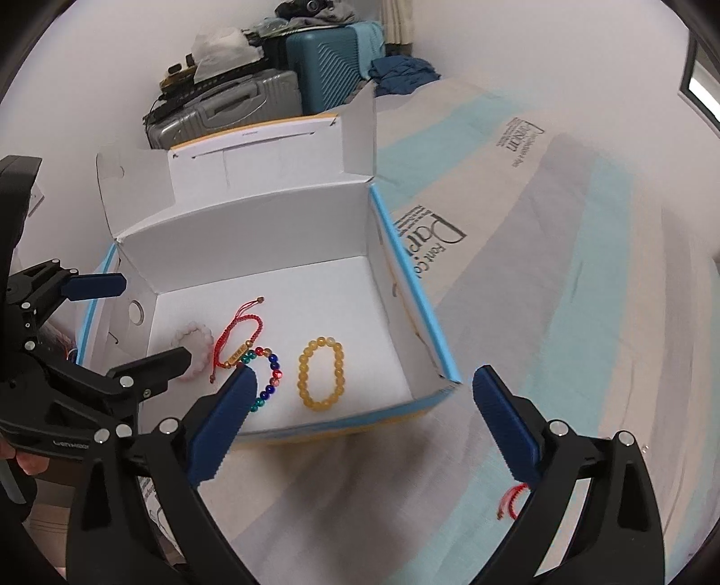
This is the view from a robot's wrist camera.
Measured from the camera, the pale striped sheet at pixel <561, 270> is 15.0 inches away.
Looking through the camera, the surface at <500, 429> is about 3.2 inches away.
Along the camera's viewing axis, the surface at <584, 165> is 21.4 inches out.
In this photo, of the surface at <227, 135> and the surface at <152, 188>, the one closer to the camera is the surface at <152, 188>.
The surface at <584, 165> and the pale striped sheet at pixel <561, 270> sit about 18.4 inches from each other.
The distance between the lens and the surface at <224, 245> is 12.0 inches.
